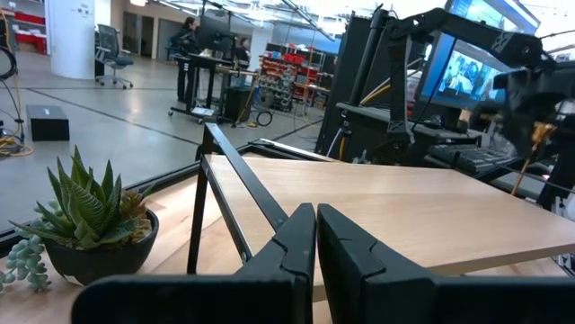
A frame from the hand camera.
1. How far must the jaws travel forward to reach the level of the plant pot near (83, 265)?
140mm
2. As the gripper's camera sees it, which way, up or down, to aim at the plant pot?
down
3. In this picture, the plant pot is left of the gripper or right?
left
